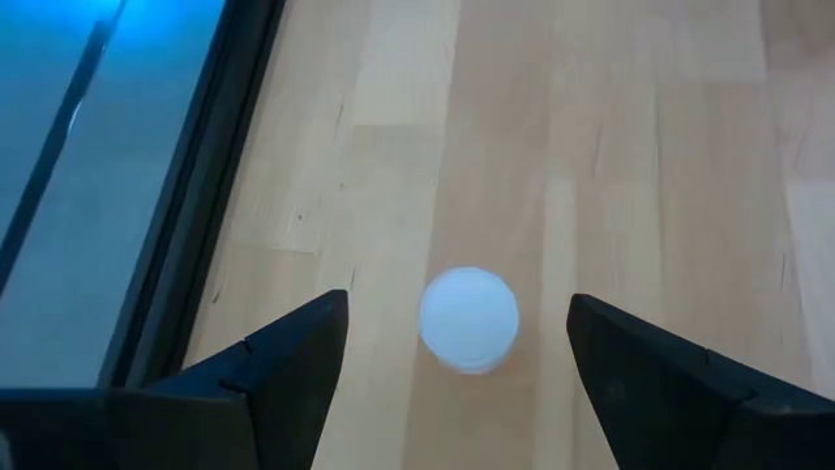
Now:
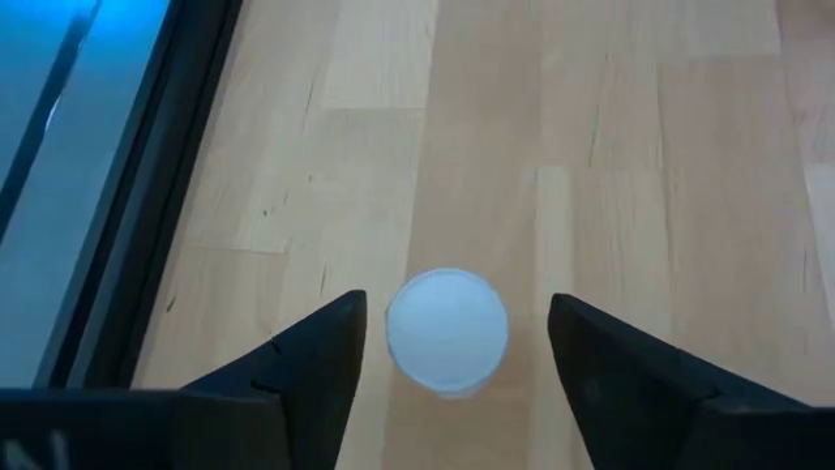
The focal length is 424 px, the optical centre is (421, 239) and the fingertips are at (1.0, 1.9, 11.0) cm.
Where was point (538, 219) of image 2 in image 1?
[545, 225]
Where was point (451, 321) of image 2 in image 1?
[474, 309]
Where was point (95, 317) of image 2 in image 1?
[156, 306]
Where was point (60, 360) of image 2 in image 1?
[126, 345]
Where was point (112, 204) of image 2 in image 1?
[169, 208]
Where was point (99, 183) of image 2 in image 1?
[157, 188]
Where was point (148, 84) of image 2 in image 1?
[200, 93]
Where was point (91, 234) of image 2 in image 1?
[150, 236]
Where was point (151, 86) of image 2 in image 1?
[203, 96]
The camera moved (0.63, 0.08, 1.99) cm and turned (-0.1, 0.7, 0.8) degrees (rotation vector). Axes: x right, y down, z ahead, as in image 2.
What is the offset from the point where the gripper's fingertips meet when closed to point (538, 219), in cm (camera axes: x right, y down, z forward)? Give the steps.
In image 1: (545, 225)
Lens distortion: small
Without the rotation = (545, 225) rotated by (0.1, -0.7, -0.8) degrees = (539, 223)
Parallax in y = 223 − 219 = 4 px, too small to triangulate
Depth by eye ≈ 15.7 cm
Right of the camera = (x − centre x) × depth / focal length = (538 − 421) × 15.7 / 424 = 4.3 cm
Down from the camera = (y − centre y) × depth / focal length = (219 − 239) × 15.7 / 424 = -0.7 cm
Offset = (right, down, depth) − fingertips = (4.3, -0.7, 15.7) − (1.0, 1.9, 11.0) = (3.3, -2.6, 4.7) cm
Would the fingertips close on that exact spot? no
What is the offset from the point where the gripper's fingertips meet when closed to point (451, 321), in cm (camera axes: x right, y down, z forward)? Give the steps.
In image 1: (474, 309)
Lens distortion: small
Without the rotation = (474, 309) rotated by (0.1, -0.7, -0.8) degrees = (470, 307)
Parallax in x = 470 − 451 = 19 px
Pixels from centre = 470 − 421 = 49 px
Depth = (focal length × move right − pixels from centre × move ahead) / parallax = (424 × 0.63 − 49 × 1.99) / 19 = (267.12 − 97.51) / 19 = 169.61 / 19 = 8.9 cm
Right of the camera = (x − centre x) × depth / focal length = (451 − 421) × 8.9 / 424 = 0.6 cm
Down from the camera = (y − centre y) × depth / focal length = (321 − 239) × 8.9 / 424 = 1.7 cm
Offset = (right, down, depth) − fingertips = (0.6, 1.7, 8.9) − (1.0, 1.9, 11.0) = (-0.4, -0.2, -2.1) cm
Would the fingertips close on that exact spot? yes
